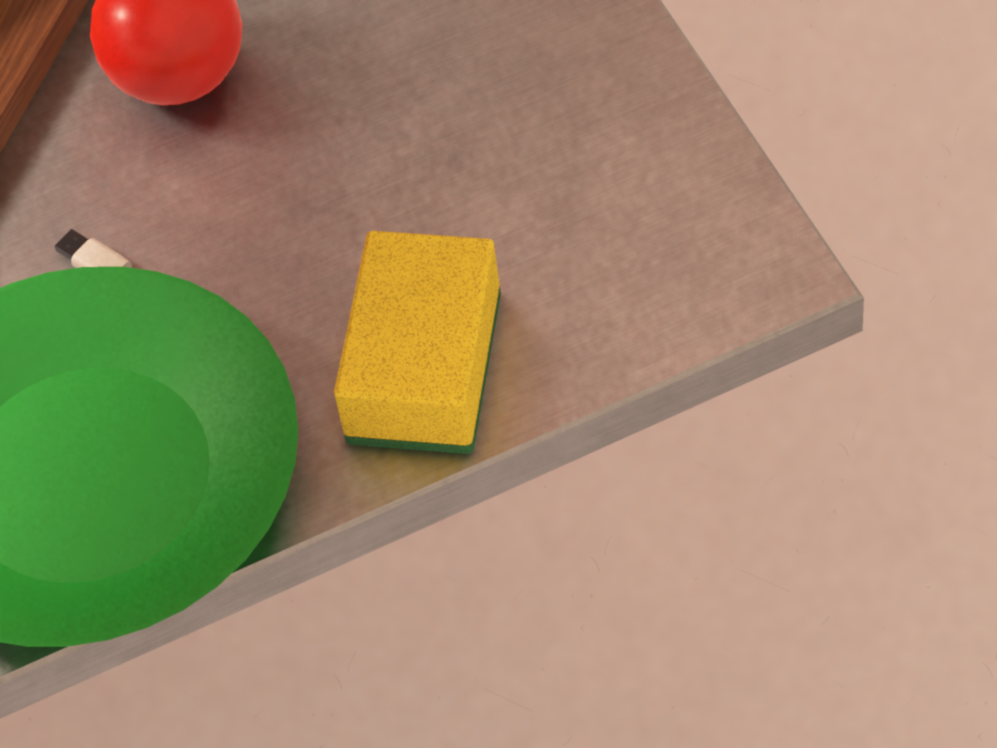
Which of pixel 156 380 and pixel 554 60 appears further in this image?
pixel 554 60

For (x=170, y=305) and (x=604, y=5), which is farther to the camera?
(x=604, y=5)

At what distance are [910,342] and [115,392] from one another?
35.05 inches

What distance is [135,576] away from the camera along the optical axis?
1.239 m

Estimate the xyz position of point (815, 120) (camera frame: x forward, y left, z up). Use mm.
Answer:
(2172, -234, 187)

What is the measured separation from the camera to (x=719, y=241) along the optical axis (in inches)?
51.86

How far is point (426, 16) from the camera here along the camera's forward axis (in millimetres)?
1404

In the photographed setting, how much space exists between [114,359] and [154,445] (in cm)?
5.0

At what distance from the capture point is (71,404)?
4.240 ft

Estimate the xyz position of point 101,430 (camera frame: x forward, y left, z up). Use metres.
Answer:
(1.283, 0.173, -0.025)

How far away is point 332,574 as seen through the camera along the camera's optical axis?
6.537 feet

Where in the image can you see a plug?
[88, 252]

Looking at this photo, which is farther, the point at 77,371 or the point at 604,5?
the point at 604,5

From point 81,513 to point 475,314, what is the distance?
0.189 meters

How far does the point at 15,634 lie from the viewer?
47.61 inches

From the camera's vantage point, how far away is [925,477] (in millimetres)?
1997

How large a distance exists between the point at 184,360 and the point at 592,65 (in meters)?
0.244

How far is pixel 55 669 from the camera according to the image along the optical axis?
4.053 ft
